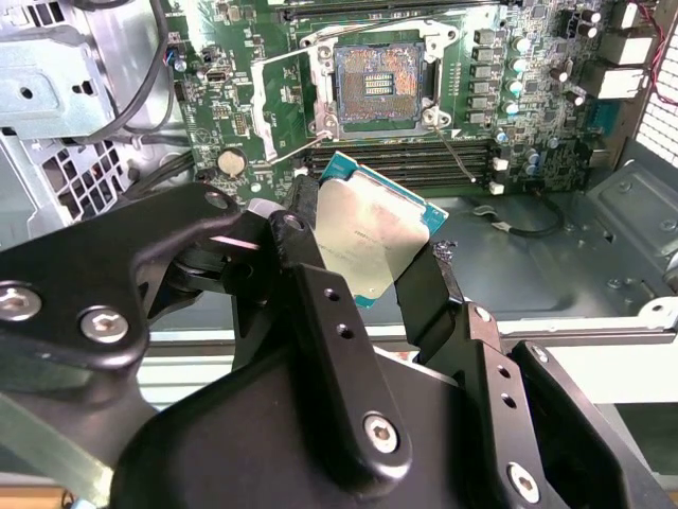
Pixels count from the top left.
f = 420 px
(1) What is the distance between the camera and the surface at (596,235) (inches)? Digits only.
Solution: 10.4
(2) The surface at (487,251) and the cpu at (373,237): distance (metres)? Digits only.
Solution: 0.166
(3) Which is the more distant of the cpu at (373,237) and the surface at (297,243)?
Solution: cpu at (373,237)
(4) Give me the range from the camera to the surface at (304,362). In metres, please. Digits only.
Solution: 0.076
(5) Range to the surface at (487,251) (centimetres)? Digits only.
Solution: 28.5
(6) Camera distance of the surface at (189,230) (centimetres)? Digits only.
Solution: 9.2
